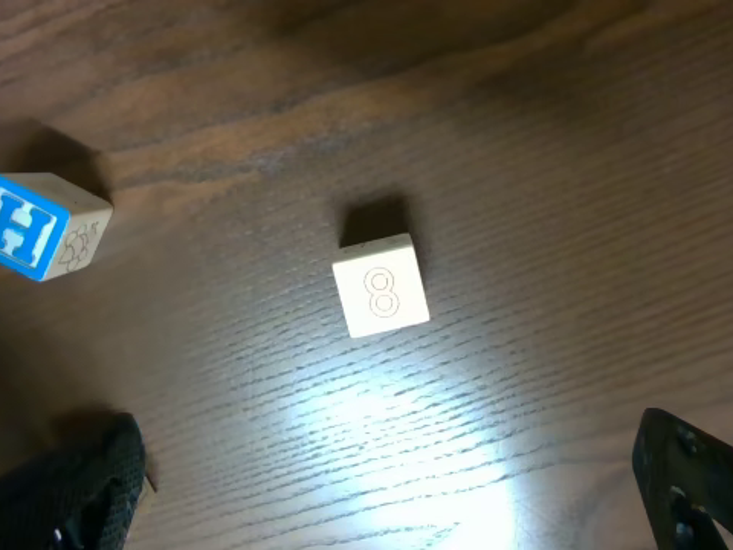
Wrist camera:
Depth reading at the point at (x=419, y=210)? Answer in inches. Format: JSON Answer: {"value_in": 8.0}
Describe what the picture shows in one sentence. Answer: A small pale block marked with an 8 sits on a dark wood-grain surface, with a block bearing a blue letter face at the left and dark gripper fingers at the lower corners.
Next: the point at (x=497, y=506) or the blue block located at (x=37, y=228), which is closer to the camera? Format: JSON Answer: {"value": "blue block located at (x=37, y=228)"}
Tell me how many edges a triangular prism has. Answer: Nine edges
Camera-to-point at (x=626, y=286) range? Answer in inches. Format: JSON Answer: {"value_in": 8.2}
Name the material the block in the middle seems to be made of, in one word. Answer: Wood
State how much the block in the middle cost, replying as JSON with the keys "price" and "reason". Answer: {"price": null, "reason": "The price can't be told from the photo."}
